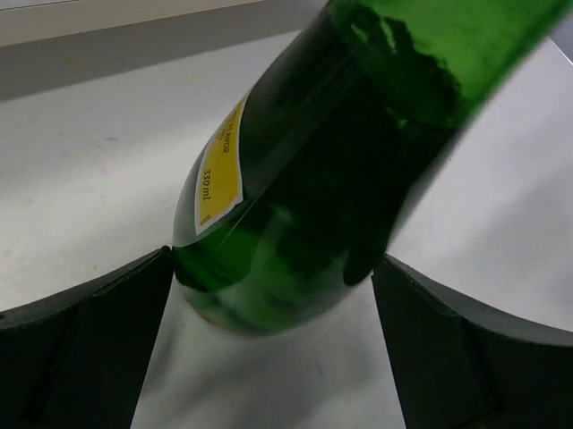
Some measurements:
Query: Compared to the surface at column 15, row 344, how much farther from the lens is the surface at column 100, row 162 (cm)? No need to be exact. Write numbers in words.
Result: twelve centimetres
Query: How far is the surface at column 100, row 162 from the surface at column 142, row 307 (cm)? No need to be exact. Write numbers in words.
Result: ten centimetres
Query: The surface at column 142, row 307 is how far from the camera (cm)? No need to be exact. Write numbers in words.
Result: twelve centimetres
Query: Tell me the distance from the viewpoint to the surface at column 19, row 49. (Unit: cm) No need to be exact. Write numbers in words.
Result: nineteen centimetres
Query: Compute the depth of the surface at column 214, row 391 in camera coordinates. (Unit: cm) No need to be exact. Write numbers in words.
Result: sixteen centimetres
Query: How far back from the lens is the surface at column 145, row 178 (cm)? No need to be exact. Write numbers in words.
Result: nineteen centimetres
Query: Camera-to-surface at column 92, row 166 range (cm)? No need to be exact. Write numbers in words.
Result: eighteen centimetres
